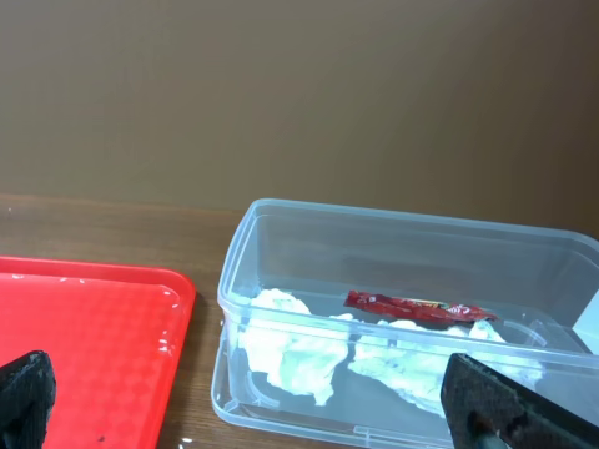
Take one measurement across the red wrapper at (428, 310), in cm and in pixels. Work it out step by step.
True size ≈ 13.7 cm
Edge pixels: (346, 300), (493, 319)
Size in pixels = √((493 - 346)² + (319 - 300)²) = 148 px
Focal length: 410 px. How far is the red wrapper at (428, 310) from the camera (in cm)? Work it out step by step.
Depth = focal length × true size / size in pixels = 410 × 13.7 / 148 = 38.0 cm
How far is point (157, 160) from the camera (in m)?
0.611
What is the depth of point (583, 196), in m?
0.576
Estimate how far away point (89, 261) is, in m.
0.480
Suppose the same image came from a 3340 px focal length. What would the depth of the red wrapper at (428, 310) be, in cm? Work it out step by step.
Depth = focal length × true size / size in pixels = 3340 × 13.7 / 148 = 309.2 cm
